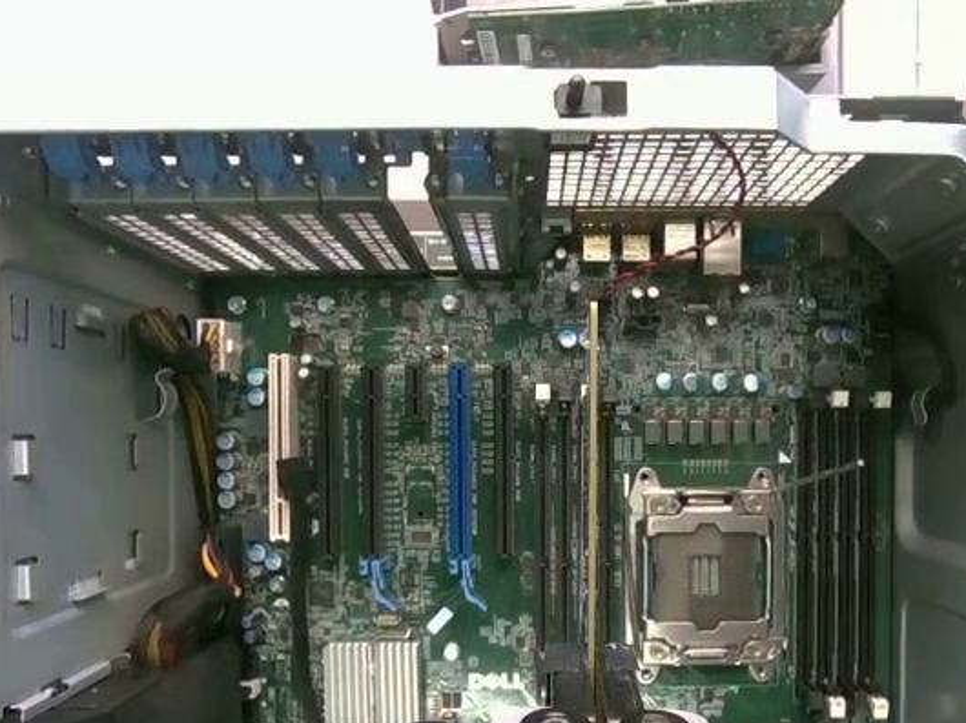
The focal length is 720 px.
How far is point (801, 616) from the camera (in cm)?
34.1
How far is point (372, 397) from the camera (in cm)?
33.0
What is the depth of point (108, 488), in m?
0.26
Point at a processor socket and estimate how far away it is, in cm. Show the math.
Position in the image: (706, 547)
Edges: (705, 664), (707, 488)
Size in pixels = sqrt((707 - 705)^2 + (664 - 488)^2) = 176 px
Physical size: about 8.3 cm
Distance = focal length * physical size / size in pixels = 720 * 8.3 / 176 = 34.0 cm
